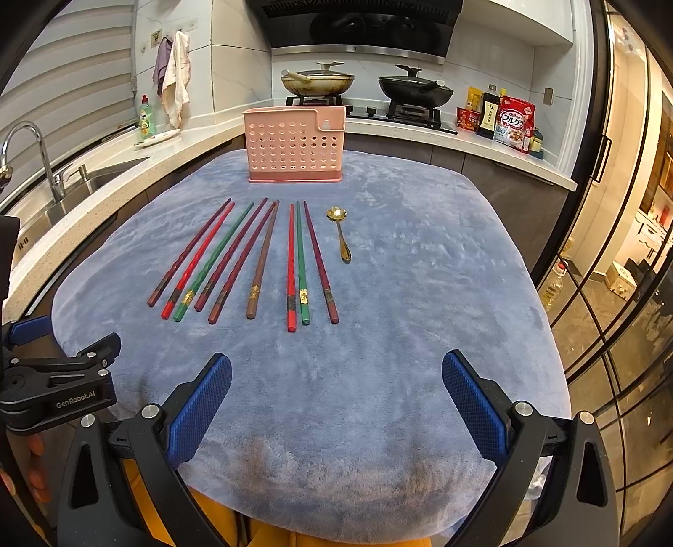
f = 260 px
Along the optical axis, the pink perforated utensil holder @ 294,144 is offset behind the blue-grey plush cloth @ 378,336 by 7 inches.
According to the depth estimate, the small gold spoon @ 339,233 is 14 inches from the camera.
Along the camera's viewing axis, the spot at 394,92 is 32 inches out.
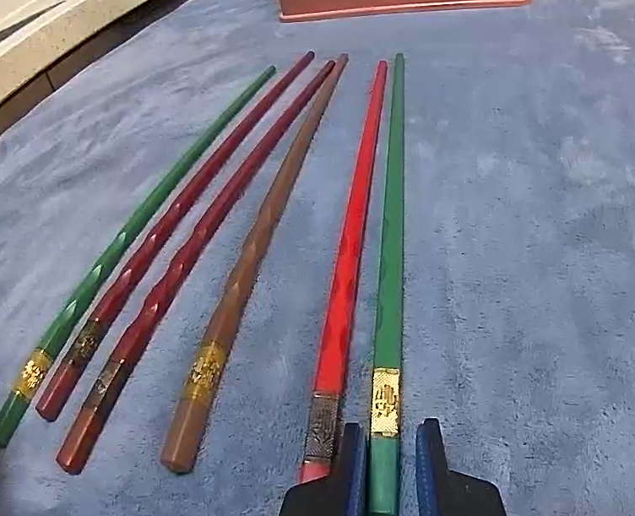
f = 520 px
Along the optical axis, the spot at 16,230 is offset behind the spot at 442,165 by 2 inches.
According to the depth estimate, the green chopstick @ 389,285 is 6 inches from the camera.
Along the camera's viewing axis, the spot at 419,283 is 6 inches out.
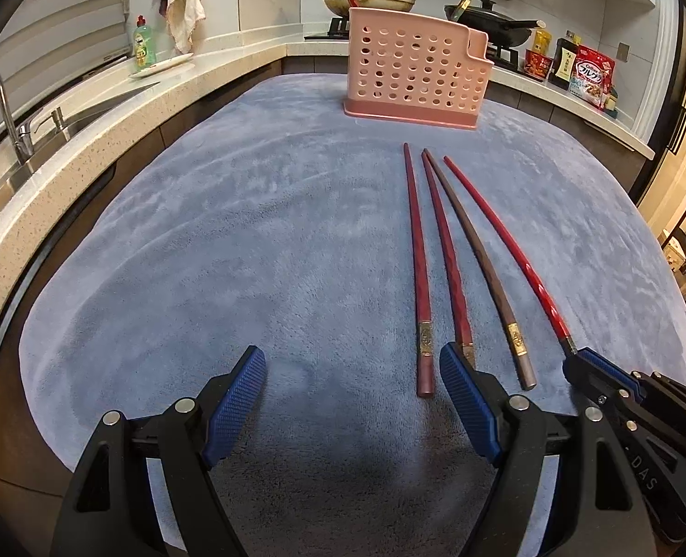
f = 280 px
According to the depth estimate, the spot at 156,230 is 7 inches from the camera.
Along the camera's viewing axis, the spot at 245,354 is 4 inches out.
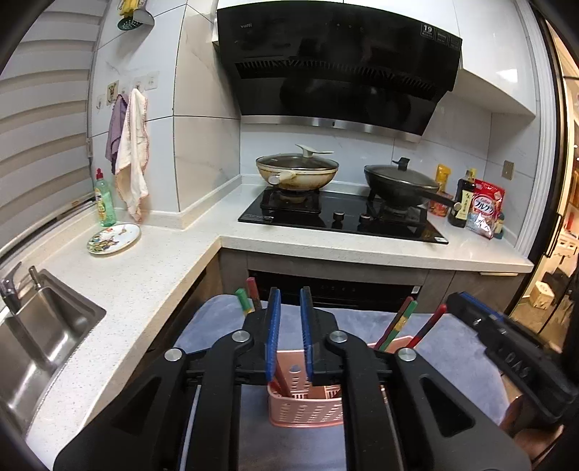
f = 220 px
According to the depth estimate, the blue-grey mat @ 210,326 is 16 inches from the camera.
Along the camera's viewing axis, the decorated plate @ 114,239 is 22 inches out.
